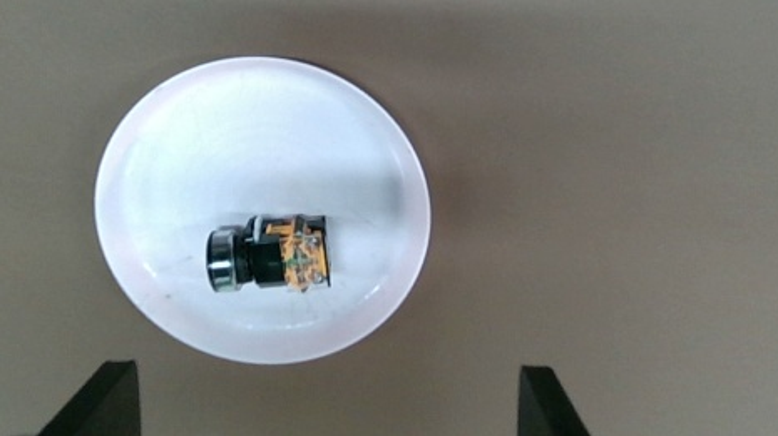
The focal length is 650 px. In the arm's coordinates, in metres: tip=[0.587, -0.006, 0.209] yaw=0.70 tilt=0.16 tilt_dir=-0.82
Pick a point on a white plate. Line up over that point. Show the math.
White plate: pixel (236, 139)
Where the gripper would land: (350, 150)
Gap right in the picture ≈ -0.063 m
Gap up in the picture ≈ 0.007 m
Picture right, in the arm's axes = (cos(yaw), sin(yaw)) = (cos(0.70), sin(0.70)) = (0.765, 0.644)
Picture up, in the arm's axes = (-sin(yaw), cos(yaw)) = (-0.644, 0.765)
Move = gap right × picture right + gap up × picture up = -0.063 × (0.765, 0.644) + 0.007 × (-0.644, 0.765) = (-0.053, -0.035) m
New position = tip + move = (0.587, -0.006) + (-0.053, -0.035) = (0.534, -0.041) m
Length of the move = √((-0.053)² + (-0.035)²) = 0.064 m
Lined up to begin with (within 0.02 m)? 0.064 ≥ 0.02, so no
